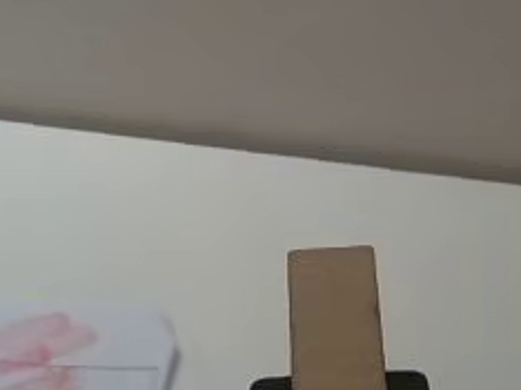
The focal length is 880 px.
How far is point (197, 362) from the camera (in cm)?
35.4
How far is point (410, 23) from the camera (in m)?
0.379
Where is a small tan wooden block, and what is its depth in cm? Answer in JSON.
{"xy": [335, 326], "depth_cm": 16.8}
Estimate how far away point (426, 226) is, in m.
0.401
